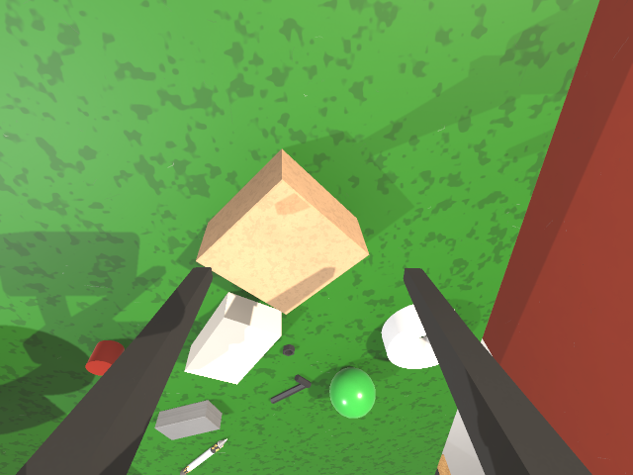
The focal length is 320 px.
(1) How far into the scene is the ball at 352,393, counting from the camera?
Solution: Maybe 28.1 cm.
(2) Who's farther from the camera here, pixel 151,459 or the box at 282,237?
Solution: Looks like pixel 151,459.
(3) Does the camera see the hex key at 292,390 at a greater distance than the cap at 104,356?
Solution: yes
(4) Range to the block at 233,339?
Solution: Depth: 23.5 cm.
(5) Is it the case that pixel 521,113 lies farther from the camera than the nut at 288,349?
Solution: no
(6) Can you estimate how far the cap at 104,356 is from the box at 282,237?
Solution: I'd say 19.2 cm.
